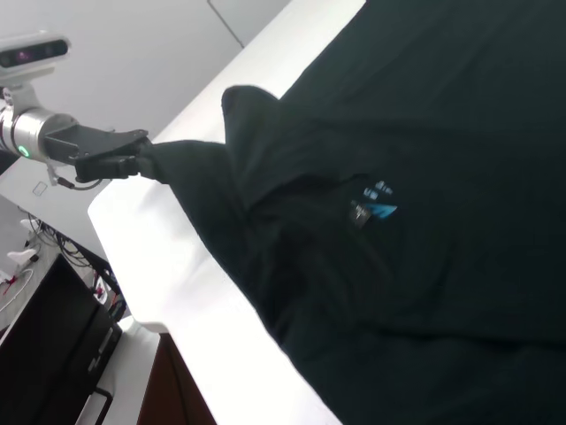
The surface at <24, 366> appears at a camera distance of 721 mm.
Of the surface at <113, 18> and the surface at <454, 158>, the camera is farther from the surface at <113, 18>.
From the viewpoint of this photo, the surface at <149, 113> is 1039 mm away.
Ranking the surface at <291, 395> and the surface at <20, 270> by depth, the farther comes out as the surface at <20, 270>.
The distance from the camera to the surface at <353, 310> is 323 mm.
